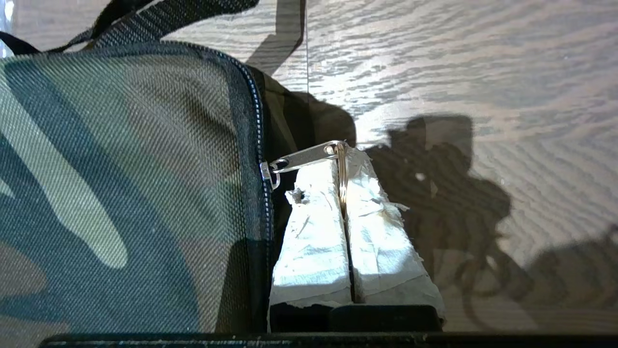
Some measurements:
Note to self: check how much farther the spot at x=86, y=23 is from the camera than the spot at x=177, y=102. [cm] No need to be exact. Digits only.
20

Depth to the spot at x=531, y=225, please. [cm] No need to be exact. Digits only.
25

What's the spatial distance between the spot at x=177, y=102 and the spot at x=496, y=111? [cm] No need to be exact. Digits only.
24

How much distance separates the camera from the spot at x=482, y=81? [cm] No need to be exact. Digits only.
24

